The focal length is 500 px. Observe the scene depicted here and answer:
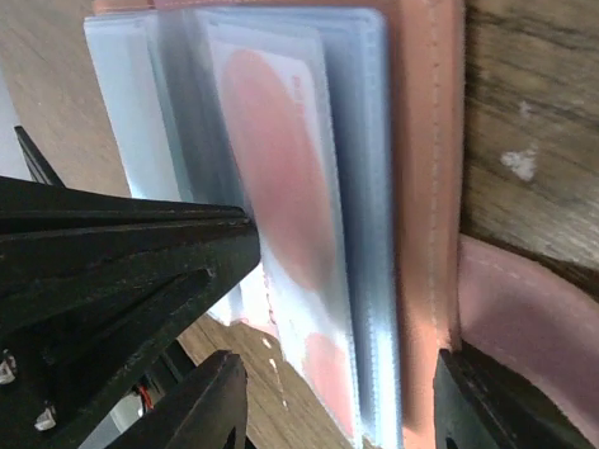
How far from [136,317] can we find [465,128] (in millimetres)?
100

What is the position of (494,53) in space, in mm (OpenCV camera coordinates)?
(27, -24, 66)

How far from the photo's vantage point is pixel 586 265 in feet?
0.219

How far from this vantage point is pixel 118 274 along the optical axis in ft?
0.367

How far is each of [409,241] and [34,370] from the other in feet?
0.301

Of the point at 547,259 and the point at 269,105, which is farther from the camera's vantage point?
the point at 269,105

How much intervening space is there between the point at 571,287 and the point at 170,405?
2.36 inches

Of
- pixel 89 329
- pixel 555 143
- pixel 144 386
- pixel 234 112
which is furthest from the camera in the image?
pixel 144 386

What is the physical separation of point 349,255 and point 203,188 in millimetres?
67

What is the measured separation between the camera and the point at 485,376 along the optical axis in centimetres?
7.9

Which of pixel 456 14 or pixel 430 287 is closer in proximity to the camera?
pixel 456 14

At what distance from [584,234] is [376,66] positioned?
3.8 centimetres

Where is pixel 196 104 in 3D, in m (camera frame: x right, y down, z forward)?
(-0.027, -0.032, 0.132)

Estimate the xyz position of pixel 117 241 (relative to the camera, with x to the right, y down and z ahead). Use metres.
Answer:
(-0.041, 0.004, 0.114)

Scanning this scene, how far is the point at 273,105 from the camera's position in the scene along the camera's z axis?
98mm

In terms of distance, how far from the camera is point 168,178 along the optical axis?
159 millimetres

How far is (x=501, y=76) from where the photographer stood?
66 millimetres

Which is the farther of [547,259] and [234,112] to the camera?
[234,112]

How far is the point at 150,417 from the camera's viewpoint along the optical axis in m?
0.069

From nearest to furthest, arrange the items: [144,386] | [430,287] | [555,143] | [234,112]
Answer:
[555,143] → [430,287] → [234,112] → [144,386]

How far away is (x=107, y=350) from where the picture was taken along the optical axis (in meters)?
0.133

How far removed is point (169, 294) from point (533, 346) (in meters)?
0.094

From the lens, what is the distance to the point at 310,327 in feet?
0.390
